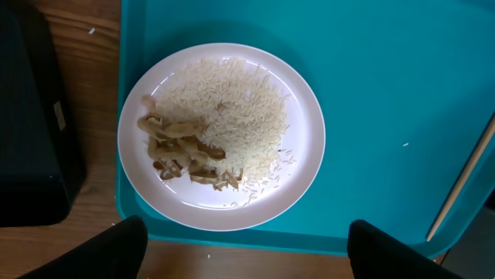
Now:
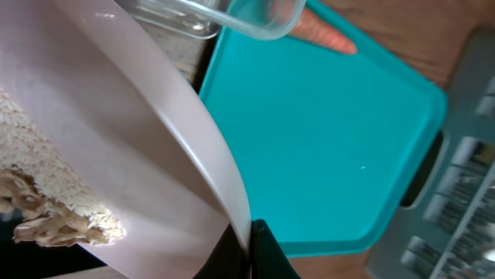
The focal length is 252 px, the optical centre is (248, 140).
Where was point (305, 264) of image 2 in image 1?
[326, 266]
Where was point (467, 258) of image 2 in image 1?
out of view
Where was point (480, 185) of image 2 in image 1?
out of view
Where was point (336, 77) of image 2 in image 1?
[328, 14]
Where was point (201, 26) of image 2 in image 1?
out of view
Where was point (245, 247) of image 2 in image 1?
on the gripper
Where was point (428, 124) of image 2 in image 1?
out of view
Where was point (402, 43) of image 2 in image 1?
out of view
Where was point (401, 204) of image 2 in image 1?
[492, 208]
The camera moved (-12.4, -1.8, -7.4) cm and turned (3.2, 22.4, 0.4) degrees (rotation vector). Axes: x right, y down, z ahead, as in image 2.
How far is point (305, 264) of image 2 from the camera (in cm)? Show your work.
Same point in image 1: (326, 266)
Lens distortion: small
Corrected for the turn = (326, 266) rotated by (-3.2, -22.4, -0.4) degrees = (227, 278)
Disparity in x = 227 - 305 = -78 px
Pixels from centre = 227 - 248 = -21 px
Depth = (focal length * move right - pixels from centre * move ahead) / disparity = (252 * (-12.4) - (-21) * (-7.4)) / (-78) = (-3124.8 - 155.4) / (-78) = -3280.2 / (-78) = 42.1 cm
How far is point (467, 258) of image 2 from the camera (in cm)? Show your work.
Same point in image 1: out of view, so can't triangulate
Depth by eye ~ 56.3 cm
